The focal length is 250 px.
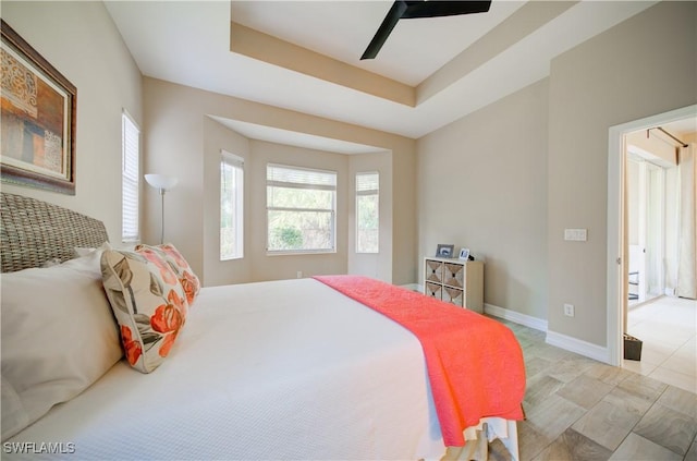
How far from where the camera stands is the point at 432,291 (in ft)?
12.6

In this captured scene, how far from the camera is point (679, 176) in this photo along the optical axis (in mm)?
3891

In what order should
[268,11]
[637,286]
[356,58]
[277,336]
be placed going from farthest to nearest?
[637,286] → [356,58] → [268,11] → [277,336]

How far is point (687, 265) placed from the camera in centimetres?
381

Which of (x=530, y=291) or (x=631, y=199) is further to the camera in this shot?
(x=631, y=199)

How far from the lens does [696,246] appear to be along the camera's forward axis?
12.4 feet

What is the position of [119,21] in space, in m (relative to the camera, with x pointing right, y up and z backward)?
(-1.82, 1.66, -2.00)

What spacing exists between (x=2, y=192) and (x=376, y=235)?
13.2 feet

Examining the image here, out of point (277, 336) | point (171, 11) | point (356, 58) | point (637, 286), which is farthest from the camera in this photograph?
point (637, 286)

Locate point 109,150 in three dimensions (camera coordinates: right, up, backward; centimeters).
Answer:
(-189, 63, -199)

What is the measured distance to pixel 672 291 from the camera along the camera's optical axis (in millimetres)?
3980

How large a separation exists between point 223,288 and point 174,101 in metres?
2.26

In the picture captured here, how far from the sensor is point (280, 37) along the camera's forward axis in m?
2.54

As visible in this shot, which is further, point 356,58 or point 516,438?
point 356,58

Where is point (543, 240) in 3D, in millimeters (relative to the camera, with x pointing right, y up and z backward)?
(2178, -109, -2801)

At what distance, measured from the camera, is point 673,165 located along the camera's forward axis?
12.8 feet

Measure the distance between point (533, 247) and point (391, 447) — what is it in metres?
2.84

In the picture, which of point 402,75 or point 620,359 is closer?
point 620,359

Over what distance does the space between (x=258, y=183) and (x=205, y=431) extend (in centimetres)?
364

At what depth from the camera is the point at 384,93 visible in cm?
320

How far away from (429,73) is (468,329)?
3.12m

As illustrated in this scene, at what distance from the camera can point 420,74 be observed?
10.3 ft

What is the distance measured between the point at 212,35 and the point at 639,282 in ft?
20.5
